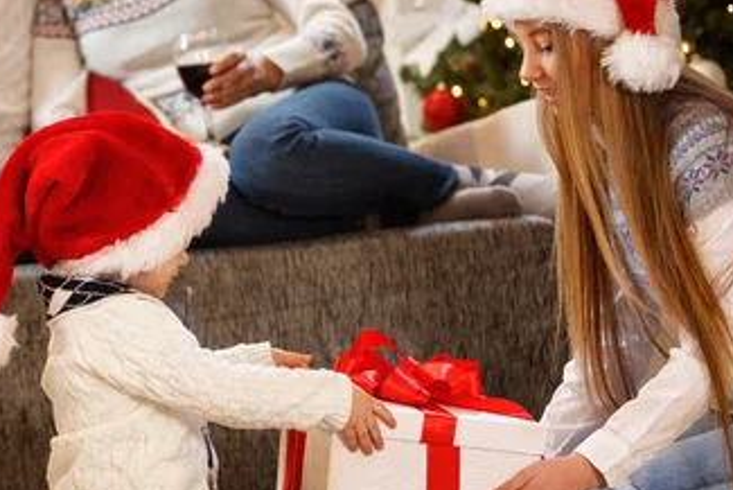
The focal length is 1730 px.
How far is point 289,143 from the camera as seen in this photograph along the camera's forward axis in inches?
101

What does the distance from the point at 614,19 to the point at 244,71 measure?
36.2 inches

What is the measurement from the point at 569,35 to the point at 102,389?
2.18 ft

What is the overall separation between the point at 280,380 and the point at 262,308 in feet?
2.66

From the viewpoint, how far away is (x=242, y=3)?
3.04m

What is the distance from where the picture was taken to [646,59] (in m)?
1.93

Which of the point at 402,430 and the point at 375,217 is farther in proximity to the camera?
the point at 375,217

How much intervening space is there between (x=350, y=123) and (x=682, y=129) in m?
0.89

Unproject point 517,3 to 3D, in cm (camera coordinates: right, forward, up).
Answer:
(17, 197, 28)

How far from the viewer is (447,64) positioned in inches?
170

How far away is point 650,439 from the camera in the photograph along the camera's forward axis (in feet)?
6.30

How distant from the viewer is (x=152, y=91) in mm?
2983

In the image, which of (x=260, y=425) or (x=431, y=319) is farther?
(x=431, y=319)

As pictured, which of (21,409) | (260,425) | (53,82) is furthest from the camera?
(53,82)

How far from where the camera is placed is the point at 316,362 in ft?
8.54

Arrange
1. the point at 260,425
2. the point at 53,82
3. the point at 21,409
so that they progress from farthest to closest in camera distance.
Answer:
the point at 53,82, the point at 21,409, the point at 260,425

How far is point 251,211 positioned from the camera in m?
2.64

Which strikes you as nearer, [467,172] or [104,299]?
[104,299]

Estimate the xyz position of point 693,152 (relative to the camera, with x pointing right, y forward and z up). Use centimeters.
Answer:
(37, 199, 11)

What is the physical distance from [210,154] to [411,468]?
41 cm

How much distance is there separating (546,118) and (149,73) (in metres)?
1.10

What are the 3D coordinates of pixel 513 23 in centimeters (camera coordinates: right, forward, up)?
(17, 203, 26)

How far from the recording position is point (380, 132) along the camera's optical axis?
2940 millimetres
